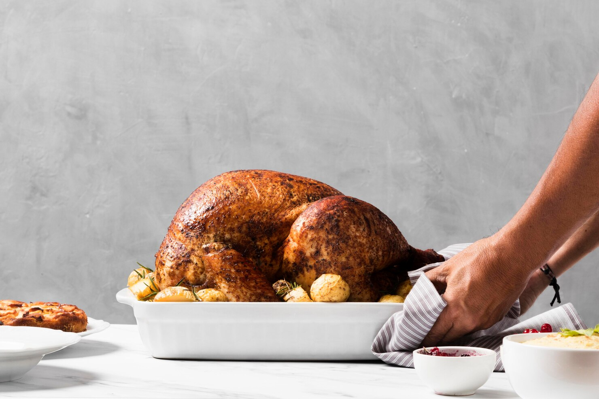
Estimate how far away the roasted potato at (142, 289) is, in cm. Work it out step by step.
Edge pixels: (134, 296), (154, 282)
Physical span ≈ 3.1 cm
Apparent span = √((154 - 134)² + (296 - 282)²) = 24 px
Focal length ≈ 1440 px
Depth = focal length · physical span / apparent span = 1440 · 3.1 / 24 = 186.0 cm
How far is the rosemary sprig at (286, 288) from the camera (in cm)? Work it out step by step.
Edge pixels: (277, 295), (296, 282)
Physical span ≈ 2.8 cm
Apparent span = √((296 - 277)² + (295 - 282)²) = 23 px
Depth = focal length · physical span / apparent span = 1440 · 2.8 / 23 = 175.3 cm
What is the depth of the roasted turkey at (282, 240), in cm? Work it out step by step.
Edge pixels: (155, 256), (442, 256)
Physical span ≈ 36.0 cm
Apparent span = 442 - 155 = 287 px
Depth = focal length · physical span / apparent span = 1440 · 36.0 / 287 = 180.6 cm
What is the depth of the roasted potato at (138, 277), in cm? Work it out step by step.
Edge pixels: (127, 285), (151, 270)
Physical span ≈ 3.8 cm
Apparent span = √((151 - 127)² + (285 - 270)²) = 28 px
Depth = focal length · physical span / apparent span = 1440 · 3.8 / 28 = 195.4 cm
